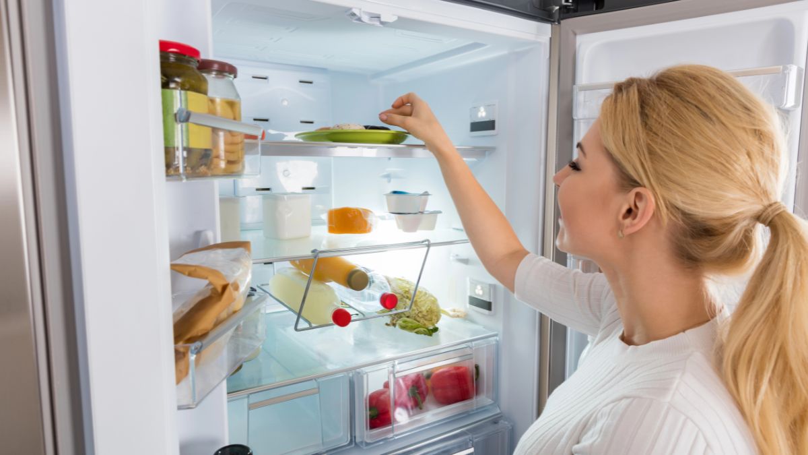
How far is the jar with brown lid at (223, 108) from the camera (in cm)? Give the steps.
Edges: (216, 59), (229, 175)
True size ≈ 16.1 cm
Size in pixels = sqrt((229 - 216)^2 + (175 - 59)^2) = 117 px
Focal length ≈ 520 px
Distance = focal length * true size / size in pixels = 520 * 16.1 / 117 = 71.6 cm
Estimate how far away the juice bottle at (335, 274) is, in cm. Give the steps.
Edges: (290, 261), (369, 281)
True size ≈ 21.7 cm
Size in pixels = sqrt((369 - 290)^2 + (281 - 261)^2) = 81 px
Distance = focal length * true size / size in pixels = 520 * 21.7 / 81 = 139.3 cm
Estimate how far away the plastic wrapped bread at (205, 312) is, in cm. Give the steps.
Edges: (180, 256), (185, 378)
True size ≈ 15.9 cm
Size in pixels = sqrt((185 - 180)^2 + (378 - 256)^2) = 122 px
Distance = focal length * true size / size in pixels = 520 * 15.9 / 122 = 67.8 cm
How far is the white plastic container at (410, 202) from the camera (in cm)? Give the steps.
Edges: (385, 200), (428, 200)
True size ≈ 11.6 cm
Size in pixels = 428 - 385 = 43 px
Distance = focal length * true size / size in pixels = 520 * 11.6 / 43 = 140.3 cm
